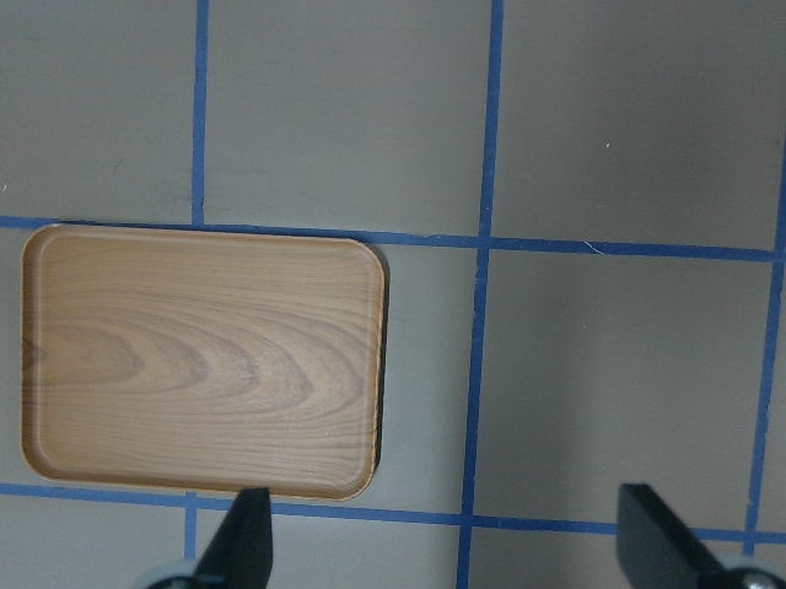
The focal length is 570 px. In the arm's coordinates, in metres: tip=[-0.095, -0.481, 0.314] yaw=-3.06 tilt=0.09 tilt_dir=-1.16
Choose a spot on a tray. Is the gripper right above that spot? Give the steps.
Tray: pixel (194, 358)
Where the gripper would land: (426, 353)
Error right in the image ~ -0.202 m
Error up in the image ~ -0.001 m
Image right, in the arm's axes = (cos(yaw), sin(yaw)) = (cos(-3.06), sin(-3.06)) = (-0.997, -0.082)
Image up, in the arm's axes = (-sin(yaw), cos(yaw)) = (0.082, -0.997)
Move = error right * image right + error up * image up = -0.202 * (-0.997, -0.082) + (-0.001) * (0.082, -0.997) = (0.201, 0.018) m
Goal = tip + move = (-0.095, -0.481) + (0.201, 0.018) = (0.106, -0.463) m
Distance to move = sqrt(0.201**2 + 0.018**2) = 0.202 m
Lined up (within 0.02 m)? 0.202 >= 0.02, so no
